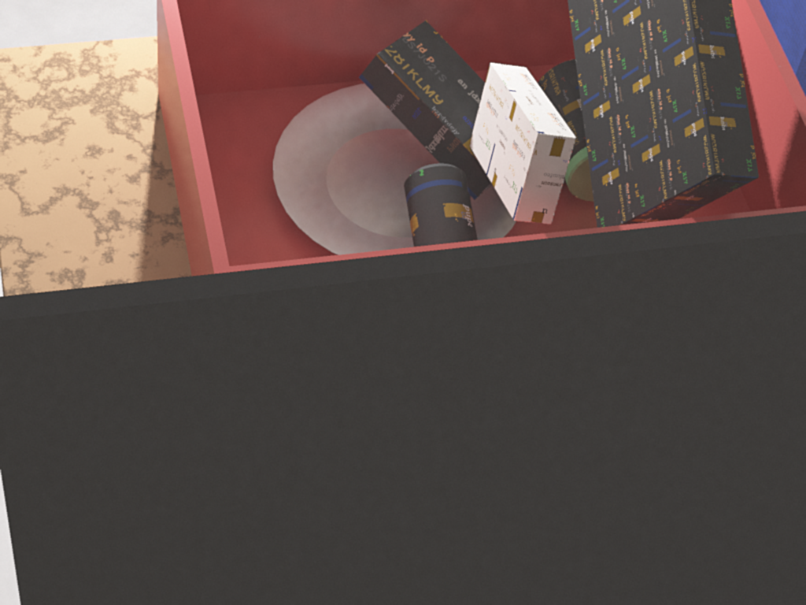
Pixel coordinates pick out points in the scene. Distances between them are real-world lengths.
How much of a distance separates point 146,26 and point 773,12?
1135 millimetres

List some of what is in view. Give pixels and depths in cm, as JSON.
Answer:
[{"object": "box", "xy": [432, 98], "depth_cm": 178.5}]

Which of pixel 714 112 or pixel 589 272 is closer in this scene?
pixel 589 272

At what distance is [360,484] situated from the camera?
4.679 feet

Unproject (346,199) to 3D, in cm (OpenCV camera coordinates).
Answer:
(-5.7, -10.5, 182.5)

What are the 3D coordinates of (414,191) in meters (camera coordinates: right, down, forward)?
(0.011, -0.108, 1.740)

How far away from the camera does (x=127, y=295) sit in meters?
1.19

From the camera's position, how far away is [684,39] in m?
1.64

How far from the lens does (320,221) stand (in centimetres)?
179.2

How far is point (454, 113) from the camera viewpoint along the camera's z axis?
1.79 meters

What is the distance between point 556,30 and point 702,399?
0.63 metres

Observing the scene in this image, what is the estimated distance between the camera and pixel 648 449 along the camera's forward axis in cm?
147.9

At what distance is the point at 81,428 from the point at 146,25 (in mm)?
2037

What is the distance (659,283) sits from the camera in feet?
4.25

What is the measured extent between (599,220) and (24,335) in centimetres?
72.7

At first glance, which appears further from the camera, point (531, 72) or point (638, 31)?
point (531, 72)

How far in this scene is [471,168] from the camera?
1.78 metres
